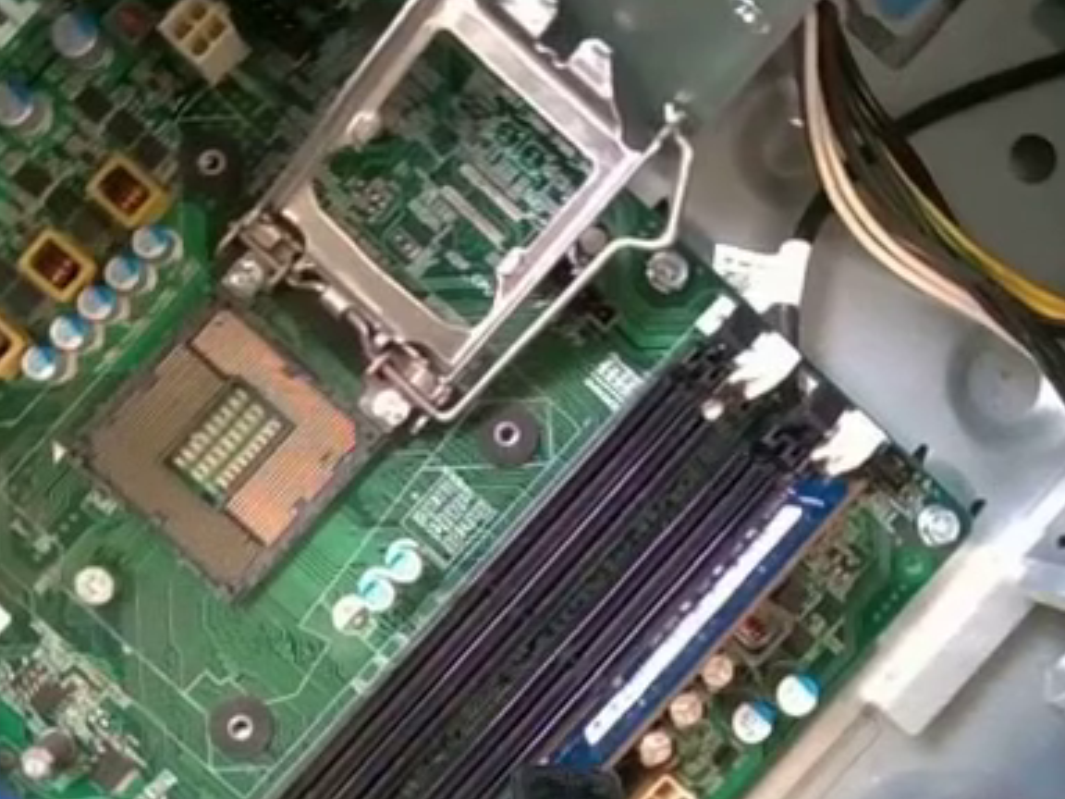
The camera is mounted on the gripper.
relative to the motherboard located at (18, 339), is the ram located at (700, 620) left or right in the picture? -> right
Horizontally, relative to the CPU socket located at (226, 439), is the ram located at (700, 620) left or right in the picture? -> right
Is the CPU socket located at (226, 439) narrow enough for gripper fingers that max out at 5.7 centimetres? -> Yep.
